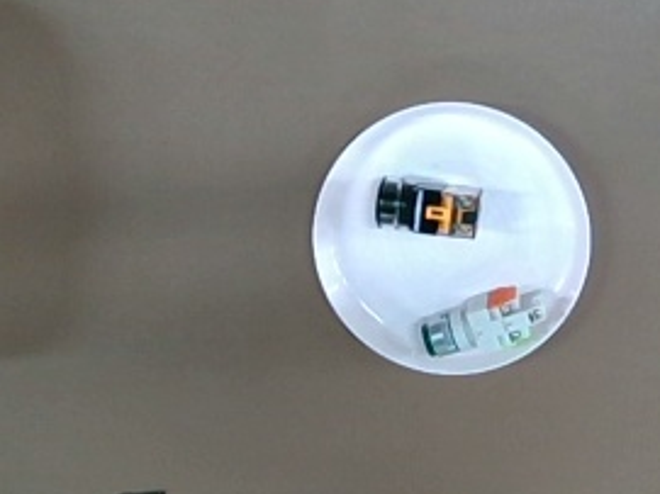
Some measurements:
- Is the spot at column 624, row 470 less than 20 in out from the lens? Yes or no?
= no
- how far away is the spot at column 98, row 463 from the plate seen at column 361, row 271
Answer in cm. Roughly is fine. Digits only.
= 24
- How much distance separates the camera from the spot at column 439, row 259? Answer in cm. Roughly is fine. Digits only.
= 64
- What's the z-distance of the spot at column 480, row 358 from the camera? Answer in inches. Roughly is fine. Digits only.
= 25
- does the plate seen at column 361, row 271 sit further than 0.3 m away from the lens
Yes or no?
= yes
